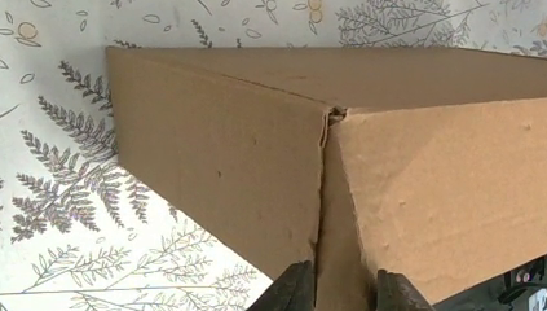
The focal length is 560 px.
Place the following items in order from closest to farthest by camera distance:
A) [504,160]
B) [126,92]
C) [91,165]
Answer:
[504,160] < [126,92] < [91,165]

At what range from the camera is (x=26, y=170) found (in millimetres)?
286

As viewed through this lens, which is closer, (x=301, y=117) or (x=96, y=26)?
(x=301, y=117)

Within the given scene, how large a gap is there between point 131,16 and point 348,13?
141 mm

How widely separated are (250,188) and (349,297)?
4.9 cm

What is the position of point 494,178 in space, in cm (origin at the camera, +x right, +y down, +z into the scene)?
(7.1, 0.7, 17.0)

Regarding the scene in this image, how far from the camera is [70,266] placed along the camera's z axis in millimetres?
303

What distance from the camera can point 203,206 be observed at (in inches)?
8.25

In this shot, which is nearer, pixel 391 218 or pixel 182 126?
pixel 391 218

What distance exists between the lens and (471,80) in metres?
0.208

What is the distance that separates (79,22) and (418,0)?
0.231 metres

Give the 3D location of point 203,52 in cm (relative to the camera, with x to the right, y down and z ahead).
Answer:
(-3.2, -4.8, 27.8)

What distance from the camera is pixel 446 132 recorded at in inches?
6.05

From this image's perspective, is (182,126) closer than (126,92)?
Yes

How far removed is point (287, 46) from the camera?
351 millimetres

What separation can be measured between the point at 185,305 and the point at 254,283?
47 mm

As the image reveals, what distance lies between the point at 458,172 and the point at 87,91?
0.203 metres

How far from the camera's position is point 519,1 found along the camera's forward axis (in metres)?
0.462

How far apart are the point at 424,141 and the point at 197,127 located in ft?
0.289

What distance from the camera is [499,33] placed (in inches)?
17.89

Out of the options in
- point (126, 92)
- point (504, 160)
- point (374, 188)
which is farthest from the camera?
point (126, 92)

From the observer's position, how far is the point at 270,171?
6.39 inches

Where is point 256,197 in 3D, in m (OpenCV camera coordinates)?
(-0.005, 0.013, 0.173)
